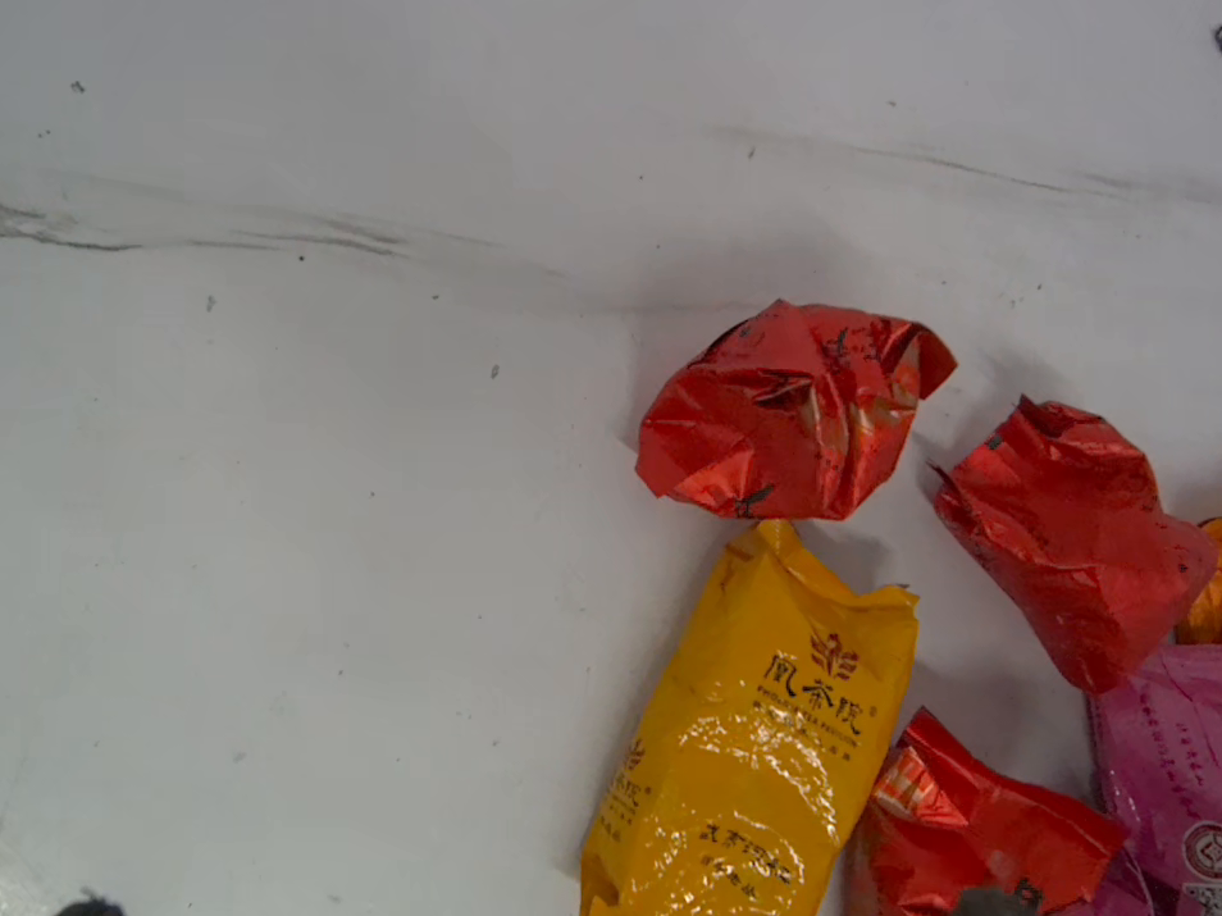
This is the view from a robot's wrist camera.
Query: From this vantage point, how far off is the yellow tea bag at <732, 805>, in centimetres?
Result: 20.9 cm or so.
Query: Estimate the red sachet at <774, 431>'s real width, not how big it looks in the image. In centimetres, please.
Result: Around 5.9 cm, I'd say.
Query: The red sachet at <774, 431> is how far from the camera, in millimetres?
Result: Depth: 209 mm.
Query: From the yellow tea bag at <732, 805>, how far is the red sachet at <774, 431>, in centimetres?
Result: About 8.6 cm.
